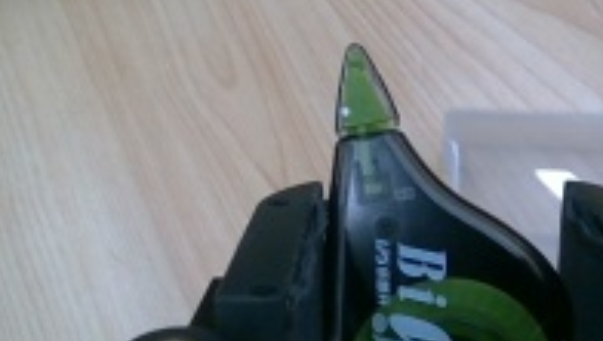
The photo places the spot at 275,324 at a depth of 6.9 centimetres.
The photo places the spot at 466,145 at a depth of 22.2 centimetres.
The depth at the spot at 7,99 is 25.4 centimetres.
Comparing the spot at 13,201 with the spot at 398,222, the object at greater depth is the spot at 13,201.
